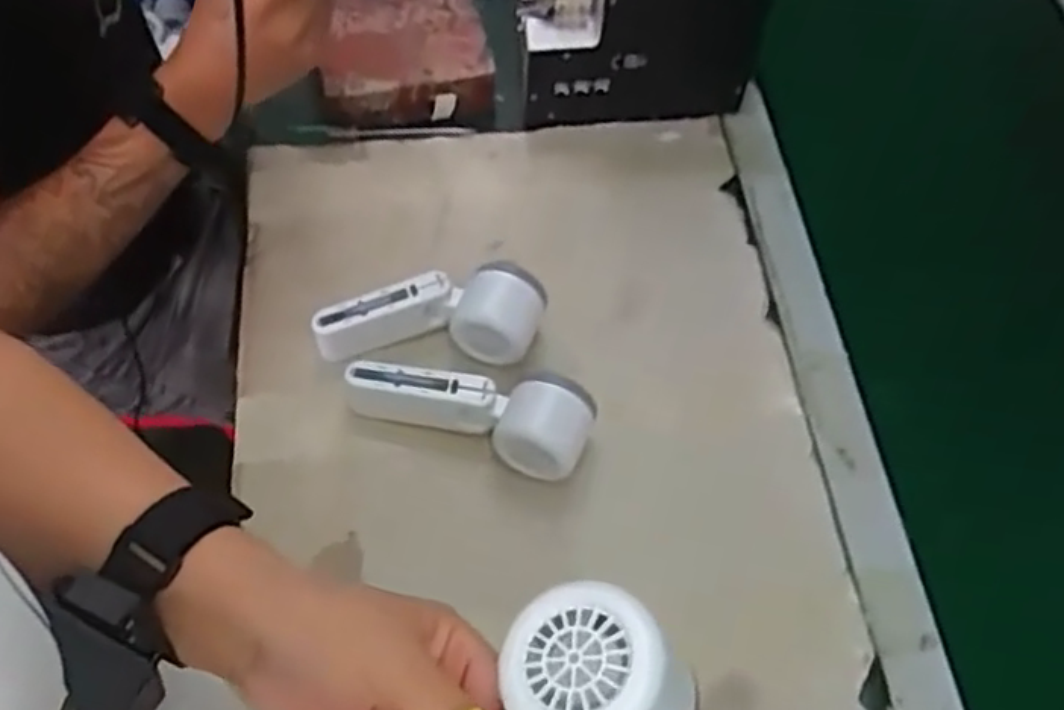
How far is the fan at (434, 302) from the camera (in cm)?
67.6
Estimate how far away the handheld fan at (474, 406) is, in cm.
64.1
